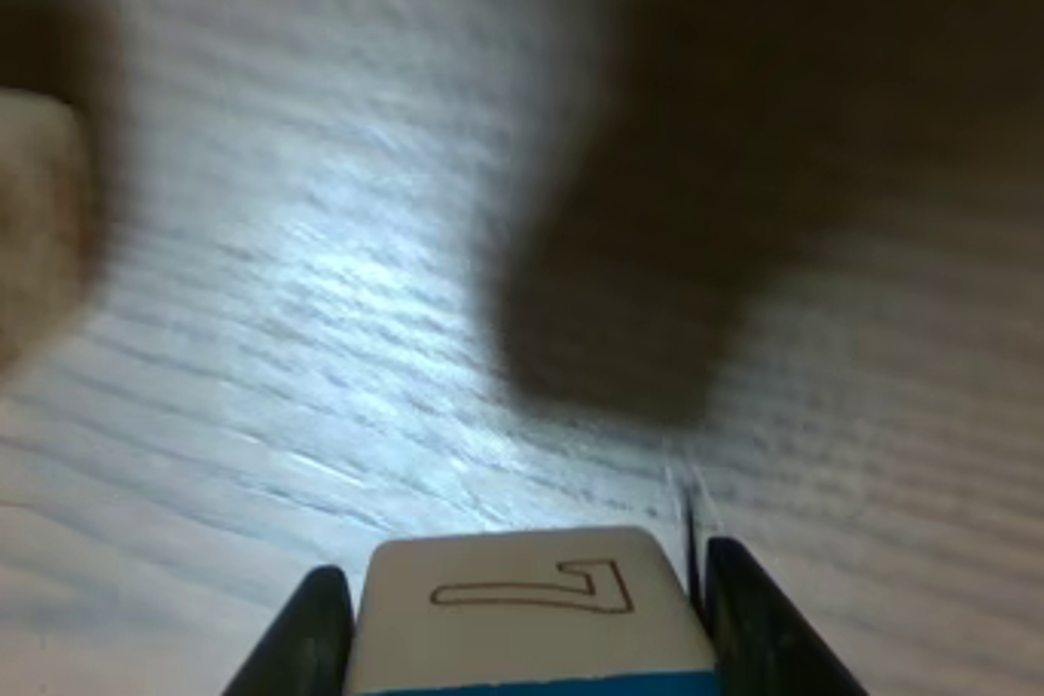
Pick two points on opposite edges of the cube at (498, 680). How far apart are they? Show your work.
True size ≈ 2.8 cm
Endpoints: (349, 680), (715, 680)
Size in the image = 715 - 349 = 366 px
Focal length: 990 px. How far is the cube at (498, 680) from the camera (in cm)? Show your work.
Depth = focal length * true size / size in the image = 990 * 2.8 / 366 = 7.6 cm
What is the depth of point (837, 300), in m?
0.11
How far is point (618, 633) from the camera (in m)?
0.08
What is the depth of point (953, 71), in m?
0.10
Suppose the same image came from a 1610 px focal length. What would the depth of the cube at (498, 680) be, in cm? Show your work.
Depth = focal length * true size / size in the image = 1610 * 2.8 / 366 = 12.3 cm
